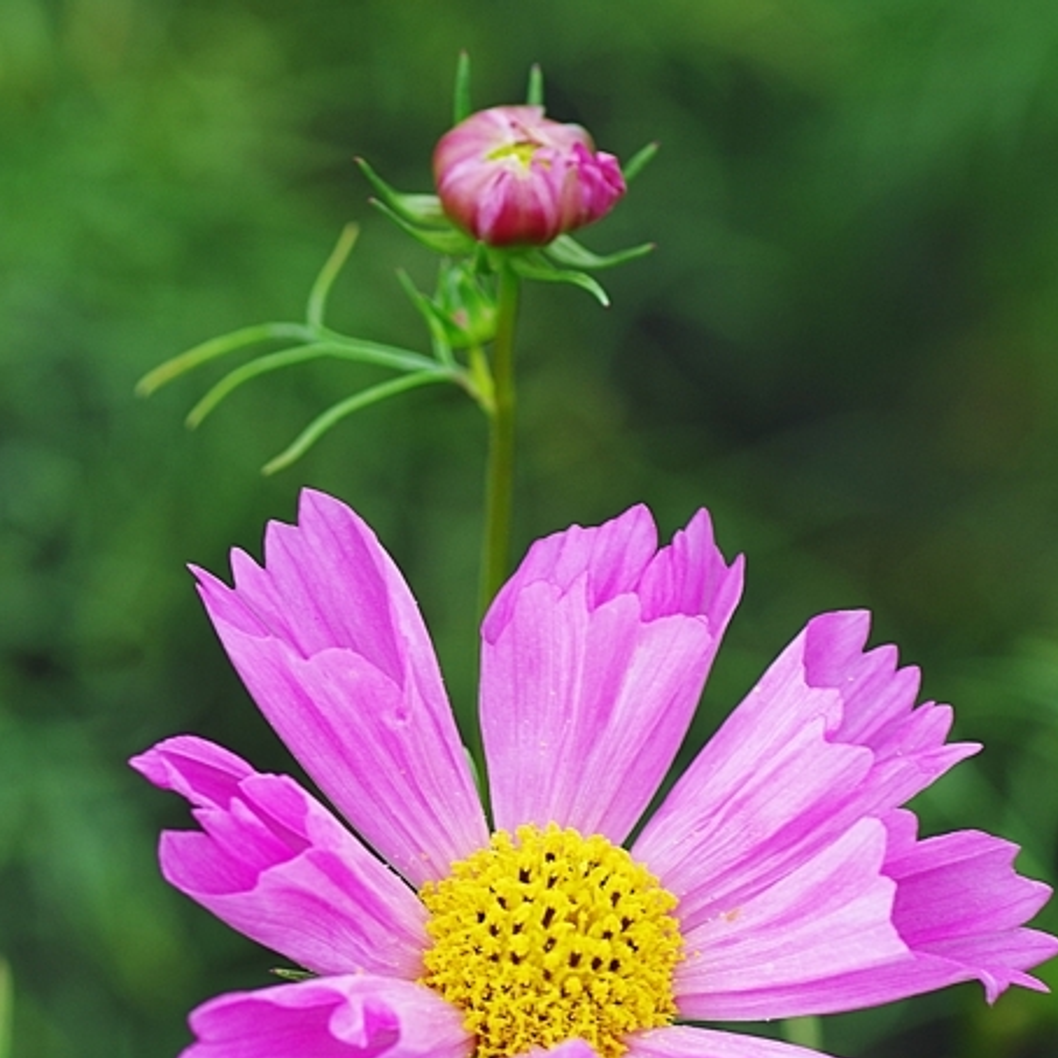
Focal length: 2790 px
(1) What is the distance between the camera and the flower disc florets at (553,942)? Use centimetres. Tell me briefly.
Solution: About 19.6 centimeters from the camera.
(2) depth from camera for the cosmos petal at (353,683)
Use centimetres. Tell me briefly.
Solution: Somewhere near 19.3 centimeters.
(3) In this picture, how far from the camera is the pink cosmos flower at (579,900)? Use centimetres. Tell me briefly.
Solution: Around 20.1 centimeters.
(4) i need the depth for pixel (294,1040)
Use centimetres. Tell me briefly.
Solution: Roughly 18.2 centimeters from the viewpoint.
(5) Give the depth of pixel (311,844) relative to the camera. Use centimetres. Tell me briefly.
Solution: 18.7 centimeters from the camera.
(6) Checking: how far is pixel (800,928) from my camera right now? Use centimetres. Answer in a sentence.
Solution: Its depth is about 19.5 centimeters.
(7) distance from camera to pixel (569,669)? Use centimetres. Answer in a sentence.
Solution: The depth is 20.3 centimeters.
